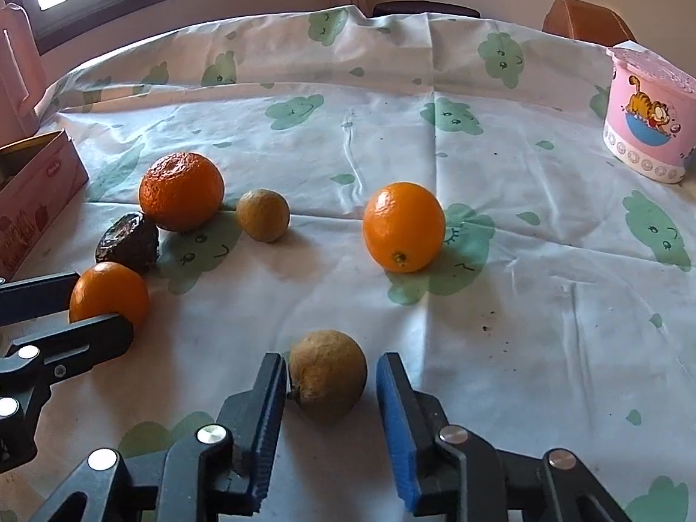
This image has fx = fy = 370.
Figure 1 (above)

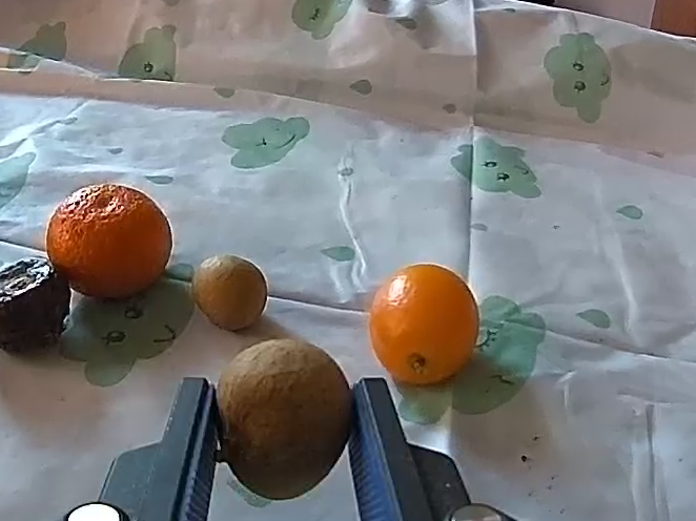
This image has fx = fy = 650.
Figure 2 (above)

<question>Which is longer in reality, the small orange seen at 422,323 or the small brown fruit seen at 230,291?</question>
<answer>the small orange</answer>
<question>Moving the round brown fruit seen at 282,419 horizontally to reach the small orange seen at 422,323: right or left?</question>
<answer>right</answer>
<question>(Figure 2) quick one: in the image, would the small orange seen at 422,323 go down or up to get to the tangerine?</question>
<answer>up</answer>
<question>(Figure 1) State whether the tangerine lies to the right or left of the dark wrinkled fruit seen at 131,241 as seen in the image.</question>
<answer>right</answer>
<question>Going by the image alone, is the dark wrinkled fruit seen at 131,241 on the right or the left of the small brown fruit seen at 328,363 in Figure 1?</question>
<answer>left</answer>
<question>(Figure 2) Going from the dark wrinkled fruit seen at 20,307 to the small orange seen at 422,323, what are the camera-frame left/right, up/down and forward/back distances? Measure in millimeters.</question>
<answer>128 millimetres to the right, 3 millimetres down, 10 millimetres back</answer>
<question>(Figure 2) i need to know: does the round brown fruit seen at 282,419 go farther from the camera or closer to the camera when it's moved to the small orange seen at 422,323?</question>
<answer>farther</answer>
